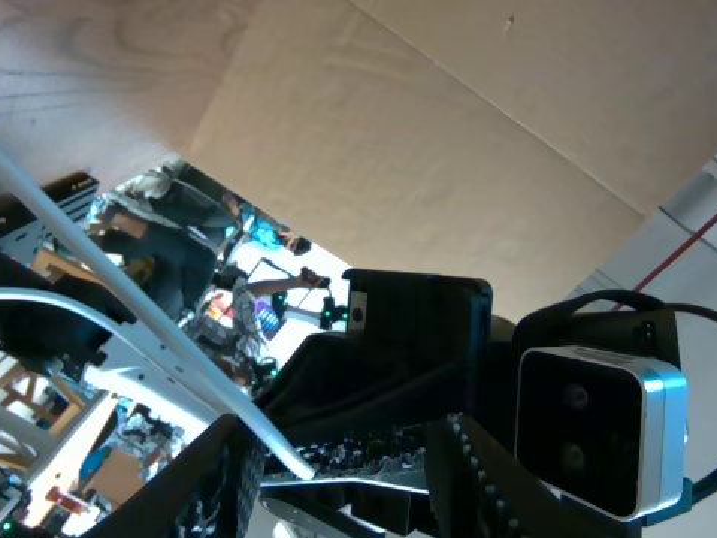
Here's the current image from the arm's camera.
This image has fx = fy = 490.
Input: At what distance from the camera does the spot at pixel <351, 230> appear? Measure in centimetres. Just the number.
Output: 97
Input: what's the real distance the spot at pixel <445, 455> to the spot at pixel <326, 123>
Measure in centimetres. Just the number.
Output: 86
Input: So how far away from us is the spot at pixel <215, 199> in this picture? Measure in centimetres. Just the number.
Output: 315
